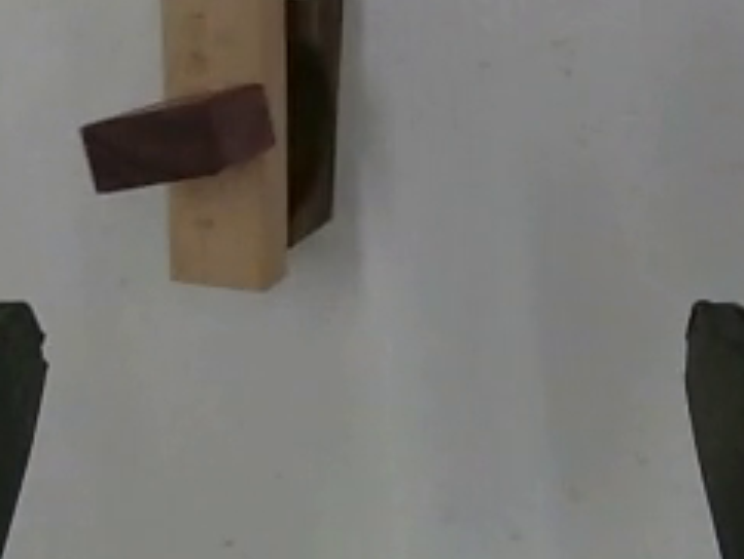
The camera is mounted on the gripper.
> Say which is nearer to the lens: the dark brown cube located at column 177, row 143 or the dark brown block located at column 319, row 115. Answer in a sentence.
Looking at the dark brown cube located at column 177, row 143 and the dark brown block located at column 319, row 115, the camera sits closer to the dark brown cube.
> Edge to edge, how wide is the dark brown cube located at column 177, row 143 in cm? Answer in a sentence.
In reality, the dark brown cube located at column 177, row 143 is 1.5 cm wide.
> Actual length of the dark brown cube located at column 177, row 143, please. Report lengths in cm. Answer in a sentence.
The length of the dark brown cube located at column 177, row 143 is about 3.8 cm.
> Not the pixel distance, the real one: how far is the flat tan slab located at column 223, row 75 from the dark brown cube located at column 177, row 143 in cm? Answer in a sentence.
distance from the flat tan slab located at column 223, row 75 to the dark brown cube located at column 177, row 143 is roughly 3.1 cm
